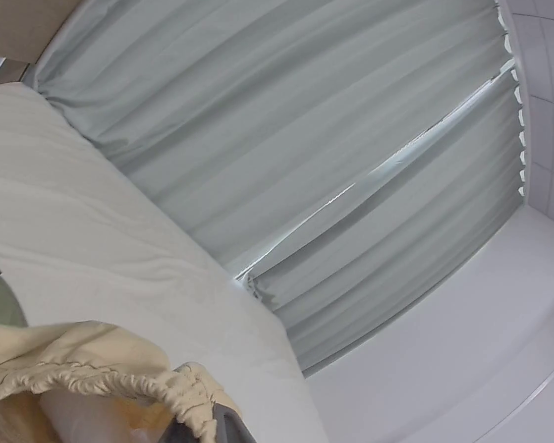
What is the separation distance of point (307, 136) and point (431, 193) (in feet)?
3.151

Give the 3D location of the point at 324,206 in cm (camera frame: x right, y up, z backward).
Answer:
(25.5, 8.1, -143.8)

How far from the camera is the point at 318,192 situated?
1.382 metres

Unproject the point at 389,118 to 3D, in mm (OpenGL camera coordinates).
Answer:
(600, 543, -1339)

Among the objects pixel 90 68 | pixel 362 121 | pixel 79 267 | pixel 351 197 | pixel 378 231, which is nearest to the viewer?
pixel 79 267

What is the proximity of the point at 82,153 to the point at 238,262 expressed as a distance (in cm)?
95.1

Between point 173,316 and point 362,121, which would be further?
point 362,121

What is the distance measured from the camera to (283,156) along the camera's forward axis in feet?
4.038

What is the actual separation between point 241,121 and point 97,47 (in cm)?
65.2

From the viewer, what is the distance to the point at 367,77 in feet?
3.912

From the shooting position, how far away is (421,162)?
1.509 m

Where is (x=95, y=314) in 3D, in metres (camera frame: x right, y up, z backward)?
(-0.318, -0.159, -0.358)

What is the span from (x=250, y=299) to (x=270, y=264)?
23.4 cm

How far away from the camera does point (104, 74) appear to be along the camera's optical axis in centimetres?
80.9

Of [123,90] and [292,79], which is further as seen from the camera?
[292,79]

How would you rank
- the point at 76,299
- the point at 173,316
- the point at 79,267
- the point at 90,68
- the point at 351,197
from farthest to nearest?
1. the point at 351,197
2. the point at 90,68
3. the point at 173,316
4. the point at 79,267
5. the point at 76,299

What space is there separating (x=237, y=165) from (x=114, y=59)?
0.679 m

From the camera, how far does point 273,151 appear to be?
1.205 meters

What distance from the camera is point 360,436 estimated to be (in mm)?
1595

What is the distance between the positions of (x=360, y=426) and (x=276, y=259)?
1.533m

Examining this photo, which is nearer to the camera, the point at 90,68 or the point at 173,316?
the point at 173,316

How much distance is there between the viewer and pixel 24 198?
360mm

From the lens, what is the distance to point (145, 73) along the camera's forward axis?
2.873 ft
